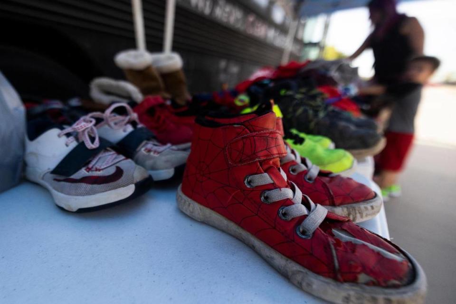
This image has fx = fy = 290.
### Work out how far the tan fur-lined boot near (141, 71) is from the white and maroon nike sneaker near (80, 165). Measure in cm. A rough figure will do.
About 35 centimeters apart.

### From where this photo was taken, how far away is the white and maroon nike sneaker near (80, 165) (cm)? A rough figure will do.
It's about 37 centimeters away.

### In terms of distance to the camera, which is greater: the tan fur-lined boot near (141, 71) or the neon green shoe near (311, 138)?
The tan fur-lined boot is the farther one.

